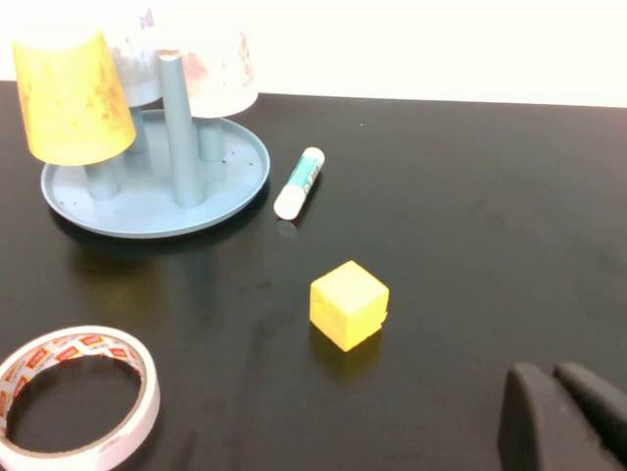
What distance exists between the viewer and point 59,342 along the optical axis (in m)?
0.379

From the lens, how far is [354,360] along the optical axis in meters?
0.397

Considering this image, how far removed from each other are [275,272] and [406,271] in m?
0.103

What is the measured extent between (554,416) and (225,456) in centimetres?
27.8

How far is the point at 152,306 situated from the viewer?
427 mm

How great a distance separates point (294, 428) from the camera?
13.96 inches

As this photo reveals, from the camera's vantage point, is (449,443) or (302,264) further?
(302,264)

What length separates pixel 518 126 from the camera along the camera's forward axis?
0.659 metres

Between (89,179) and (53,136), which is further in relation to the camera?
(89,179)

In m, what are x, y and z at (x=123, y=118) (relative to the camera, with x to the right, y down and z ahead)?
(-0.139, -0.096, 0.454)

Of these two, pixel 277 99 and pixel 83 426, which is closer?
pixel 83 426

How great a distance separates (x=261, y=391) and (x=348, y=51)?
18.05 inches

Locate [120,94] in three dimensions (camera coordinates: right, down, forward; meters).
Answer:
(-0.139, -0.112, 0.447)

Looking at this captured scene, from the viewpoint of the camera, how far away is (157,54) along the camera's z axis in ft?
1.532

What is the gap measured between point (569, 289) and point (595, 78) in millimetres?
362

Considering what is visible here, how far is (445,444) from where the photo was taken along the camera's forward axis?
35.3cm

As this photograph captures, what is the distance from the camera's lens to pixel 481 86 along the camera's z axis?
716 mm

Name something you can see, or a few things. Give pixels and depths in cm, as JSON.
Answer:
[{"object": "stand", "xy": [236, 186], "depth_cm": 54.4}]
